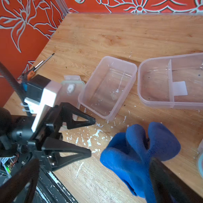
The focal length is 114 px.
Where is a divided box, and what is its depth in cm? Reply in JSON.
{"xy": [185, 80], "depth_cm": 35.2}
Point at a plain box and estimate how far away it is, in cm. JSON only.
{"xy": [108, 87], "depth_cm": 44.4}
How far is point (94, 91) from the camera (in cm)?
46.0
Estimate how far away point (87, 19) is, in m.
0.656
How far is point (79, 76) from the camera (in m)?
0.516
